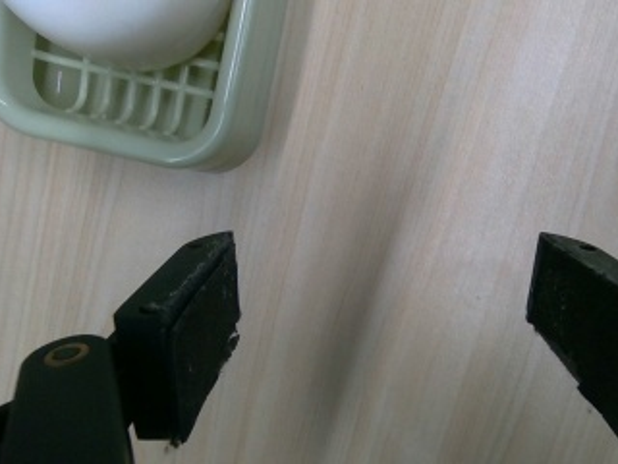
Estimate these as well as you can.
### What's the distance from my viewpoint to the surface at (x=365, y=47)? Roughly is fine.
15 centimetres

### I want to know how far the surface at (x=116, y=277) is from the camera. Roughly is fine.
18 centimetres

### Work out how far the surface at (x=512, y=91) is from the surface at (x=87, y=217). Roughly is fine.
17 centimetres

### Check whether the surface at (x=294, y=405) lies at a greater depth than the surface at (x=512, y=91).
yep

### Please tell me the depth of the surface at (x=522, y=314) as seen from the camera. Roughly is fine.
16 centimetres

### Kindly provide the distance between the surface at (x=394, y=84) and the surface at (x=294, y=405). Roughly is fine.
14 centimetres

